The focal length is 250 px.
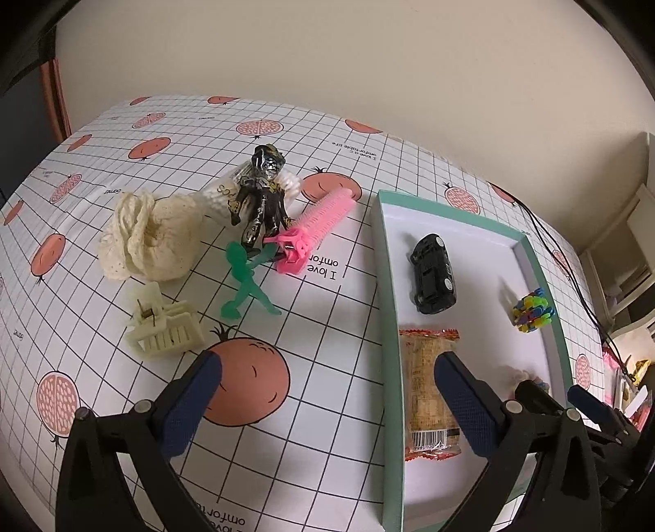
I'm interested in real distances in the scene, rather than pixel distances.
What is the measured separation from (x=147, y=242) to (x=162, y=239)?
0.044 ft

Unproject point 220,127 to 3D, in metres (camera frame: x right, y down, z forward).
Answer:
(-0.167, -0.242, 0.315)

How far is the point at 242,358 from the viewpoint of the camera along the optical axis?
0.524ft

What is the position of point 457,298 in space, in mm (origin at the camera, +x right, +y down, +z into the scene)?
(125, 17, 216)

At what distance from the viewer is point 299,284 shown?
0.198 metres

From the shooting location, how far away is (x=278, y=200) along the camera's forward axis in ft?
0.630

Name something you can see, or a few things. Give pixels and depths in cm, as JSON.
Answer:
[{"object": "green toy man", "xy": [246, 282], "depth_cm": 16.8}, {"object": "pomegranate-print grid cloth", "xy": [287, 393], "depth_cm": 15.3}, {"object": "snack packet", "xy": [425, 393], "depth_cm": 14.2}, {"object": "pink hair roller", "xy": [315, 225], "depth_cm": 19.2}, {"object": "black toy car", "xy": [433, 273], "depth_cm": 19.2}, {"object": "green-rimmed white tray", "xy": [388, 327], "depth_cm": 17.1}]

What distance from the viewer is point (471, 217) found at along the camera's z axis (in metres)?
0.253

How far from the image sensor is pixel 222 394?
0.472ft

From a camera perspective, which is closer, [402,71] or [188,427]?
[188,427]

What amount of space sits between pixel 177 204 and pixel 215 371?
0.487 ft

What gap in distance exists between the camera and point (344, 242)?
0.752 ft

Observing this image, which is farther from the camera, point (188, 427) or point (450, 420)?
point (450, 420)

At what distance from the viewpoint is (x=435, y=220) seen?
0.844 feet

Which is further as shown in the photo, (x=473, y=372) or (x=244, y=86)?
(x=244, y=86)

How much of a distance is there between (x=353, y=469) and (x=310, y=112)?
0.495 meters

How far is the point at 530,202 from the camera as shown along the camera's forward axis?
0.403 metres

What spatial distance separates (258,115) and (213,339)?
375 millimetres
